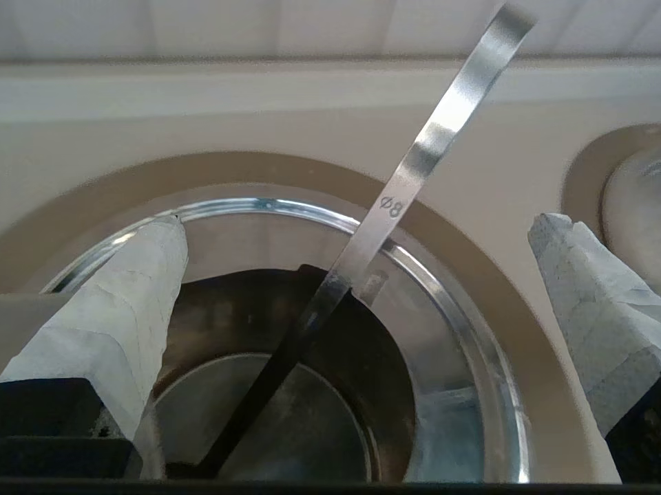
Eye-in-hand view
Find the depth of point (295, 234). Answer in centimetres.
approx. 26.0 centimeters
How long would a straight line from point (479, 300) to point (99, 228) be? Answer in centimetres.
approx. 21.3 centimeters
how far is it point (474, 23) to point (87, 258)
Answer in centimetres.
approx. 30.0 centimeters
Distance of point (87, 258) from the lens? Answer in centimetres.
approx. 22.3 centimeters
is point (474, 23) behind point (479, 300) depth-wise
yep
What depth does the camera see point (99, 228) at? Answer in centimetres.
approx. 23.6 centimeters
Quick check: how far is point (317, 215) from point (216, 215)? Answer in centimetres.
approx. 5.8 centimeters
I need to know if point (317, 215) is closer than 50 centimeters to the camera.
yep
